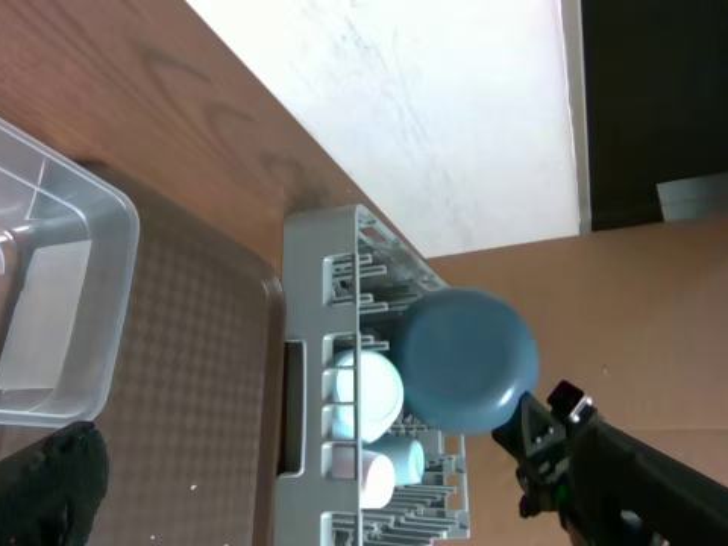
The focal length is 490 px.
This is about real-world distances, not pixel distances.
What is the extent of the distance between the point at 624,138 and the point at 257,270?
622 millimetres

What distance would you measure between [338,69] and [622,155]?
516mm

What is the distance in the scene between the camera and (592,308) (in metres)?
1.042

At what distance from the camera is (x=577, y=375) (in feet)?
3.339

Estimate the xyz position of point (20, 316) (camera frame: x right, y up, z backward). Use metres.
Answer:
(-0.215, -0.027, -0.294)

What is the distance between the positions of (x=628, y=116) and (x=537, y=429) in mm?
478

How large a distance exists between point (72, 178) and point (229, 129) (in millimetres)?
316

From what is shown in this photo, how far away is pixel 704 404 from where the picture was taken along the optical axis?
3.008ft

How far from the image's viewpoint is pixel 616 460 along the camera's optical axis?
84mm

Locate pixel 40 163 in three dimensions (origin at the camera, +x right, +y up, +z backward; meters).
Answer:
(-0.168, 0.057, -0.244)

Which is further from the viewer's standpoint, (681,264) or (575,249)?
(575,249)

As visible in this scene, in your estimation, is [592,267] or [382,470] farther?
[592,267]

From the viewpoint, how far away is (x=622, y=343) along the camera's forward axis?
0.999 meters

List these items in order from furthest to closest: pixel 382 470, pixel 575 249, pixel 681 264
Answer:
pixel 575 249
pixel 681 264
pixel 382 470

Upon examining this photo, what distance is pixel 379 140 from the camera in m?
0.775

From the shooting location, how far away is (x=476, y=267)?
117.4 cm

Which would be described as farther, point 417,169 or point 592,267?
point 592,267

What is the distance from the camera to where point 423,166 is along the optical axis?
0.846m

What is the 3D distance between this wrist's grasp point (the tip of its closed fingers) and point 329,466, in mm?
469

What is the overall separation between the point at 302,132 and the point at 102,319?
0.516 meters

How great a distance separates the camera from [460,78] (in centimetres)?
65.2

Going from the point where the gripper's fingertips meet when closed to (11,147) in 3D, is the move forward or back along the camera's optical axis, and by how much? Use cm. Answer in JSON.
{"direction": "forward", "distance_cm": 13.6}

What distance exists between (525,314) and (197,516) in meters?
0.844

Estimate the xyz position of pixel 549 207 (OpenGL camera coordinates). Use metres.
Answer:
(0.366, 0.131, -0.997)

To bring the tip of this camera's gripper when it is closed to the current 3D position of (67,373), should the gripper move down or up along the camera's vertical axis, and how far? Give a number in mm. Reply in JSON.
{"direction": "down", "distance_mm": 21}

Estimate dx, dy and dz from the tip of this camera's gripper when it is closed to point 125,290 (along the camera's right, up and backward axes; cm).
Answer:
(-13.0, 2.4, -17.8)

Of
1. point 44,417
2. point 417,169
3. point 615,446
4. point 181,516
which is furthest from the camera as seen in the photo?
point 417,169
